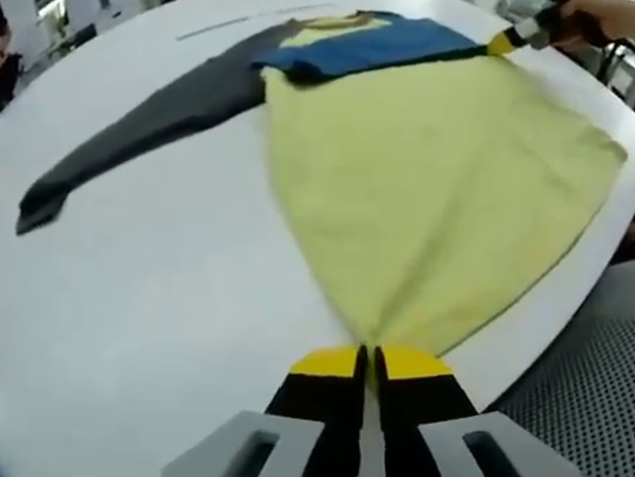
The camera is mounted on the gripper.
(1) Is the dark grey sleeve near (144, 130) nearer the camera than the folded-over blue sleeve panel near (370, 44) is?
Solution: Yes
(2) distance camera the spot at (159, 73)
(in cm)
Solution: 29.1
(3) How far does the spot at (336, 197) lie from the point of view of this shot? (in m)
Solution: 0.167
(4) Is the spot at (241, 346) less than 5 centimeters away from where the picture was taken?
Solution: No
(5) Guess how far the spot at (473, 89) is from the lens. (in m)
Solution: 0.236
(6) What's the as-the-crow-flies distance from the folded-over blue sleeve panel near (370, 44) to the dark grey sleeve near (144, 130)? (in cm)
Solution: 26.1
